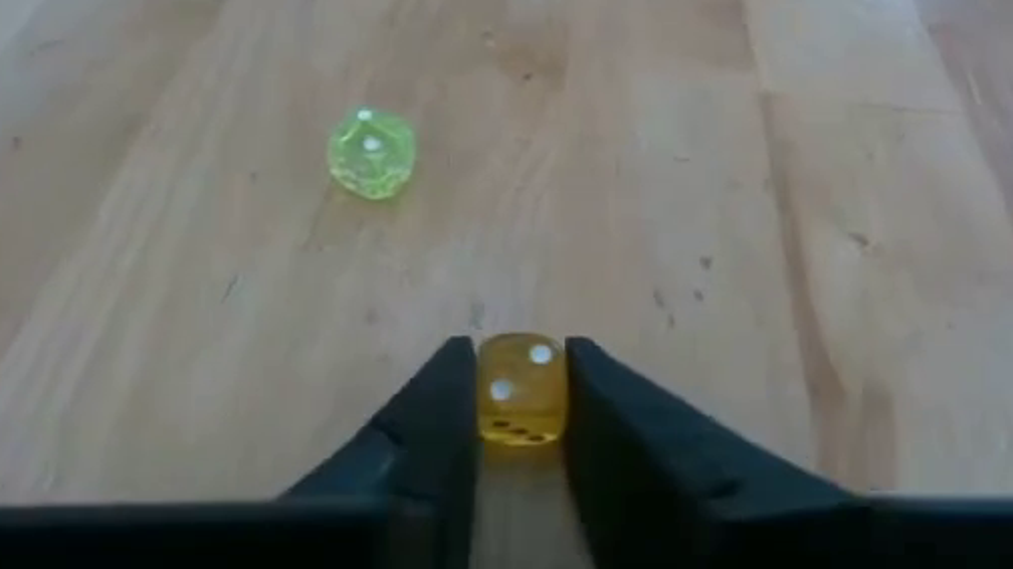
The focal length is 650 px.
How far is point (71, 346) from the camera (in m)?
0.093
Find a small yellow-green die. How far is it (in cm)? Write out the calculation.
Pixel: (372, 155)
Edge pixels: (330, 134), (411, 170)
Size in pixels = √((411 - 330)² + (170 - 134)²) = 89 px
Real size ≈ 1.6 cm
Distance = focal length · real size / size in pixels = 650 · 1.6 / 89 = 11.7 cm
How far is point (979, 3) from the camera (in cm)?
14.0
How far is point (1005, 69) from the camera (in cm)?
12.9
